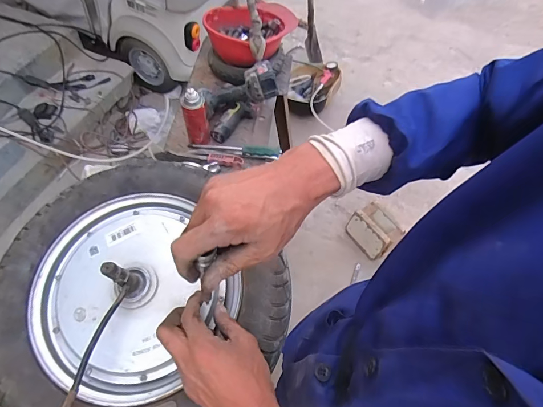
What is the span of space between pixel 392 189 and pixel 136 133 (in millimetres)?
1898

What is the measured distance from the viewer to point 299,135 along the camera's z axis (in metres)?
2.259

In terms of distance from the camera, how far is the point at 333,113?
2169mm

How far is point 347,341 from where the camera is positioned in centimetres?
40.2

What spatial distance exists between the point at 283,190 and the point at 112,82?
1840 millimetres

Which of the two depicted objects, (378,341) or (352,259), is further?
(352,259)

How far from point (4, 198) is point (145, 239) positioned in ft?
4.290

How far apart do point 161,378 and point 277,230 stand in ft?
0.892

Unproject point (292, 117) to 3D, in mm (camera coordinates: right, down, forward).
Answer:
(129, -536, 2194)

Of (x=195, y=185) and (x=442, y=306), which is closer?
(x=442, y=306)

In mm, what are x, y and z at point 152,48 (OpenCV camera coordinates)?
(-661, -859, 1955)

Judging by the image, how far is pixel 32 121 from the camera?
1616 millimetres

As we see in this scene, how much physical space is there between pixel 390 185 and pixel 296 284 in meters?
1.257

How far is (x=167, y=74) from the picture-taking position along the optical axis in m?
2.144

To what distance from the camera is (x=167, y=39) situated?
1.883m

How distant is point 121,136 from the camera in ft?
6.379

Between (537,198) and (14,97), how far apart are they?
205.1cm

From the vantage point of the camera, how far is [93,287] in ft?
1.497

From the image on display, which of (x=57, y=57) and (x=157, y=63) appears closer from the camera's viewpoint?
(x=57, y=57)

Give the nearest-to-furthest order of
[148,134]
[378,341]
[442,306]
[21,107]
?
1. [442,306]
2. [378,341]
3. [21,107]
4. [148,134]

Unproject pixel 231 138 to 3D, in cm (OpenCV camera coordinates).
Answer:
(-11.5, -18.9, 102.5)

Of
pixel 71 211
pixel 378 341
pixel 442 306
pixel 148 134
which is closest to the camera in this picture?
pixel 442 306

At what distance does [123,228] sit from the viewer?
0.488 m
